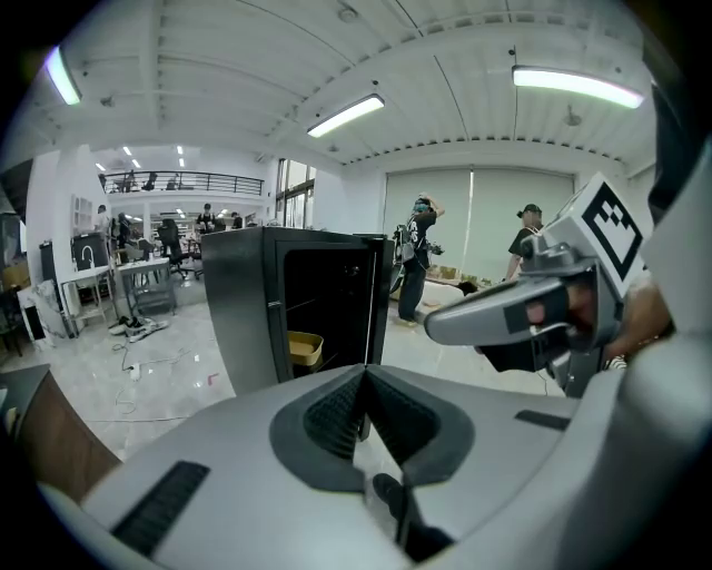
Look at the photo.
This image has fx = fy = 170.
the container at (x=303, y=350) depth (from camera): 0.530 meters.
distant one of the spot at pixel (x=235, y=296), the spot at pixel (x=428, y=182): The spot at pixel (x=428, y=182).
estimated depth of the spot at pixel (x=376, y=311): 0.545 meters.
the spot at pixel (x=259, y=321)–the container at (x=303, y=350) distance: 0.339 meters.
the spot at pixel (x=253, y=312) distance from lens: 0.242 meters.
range to the spot at pixel (x=330, y=362): 0.528 meters.
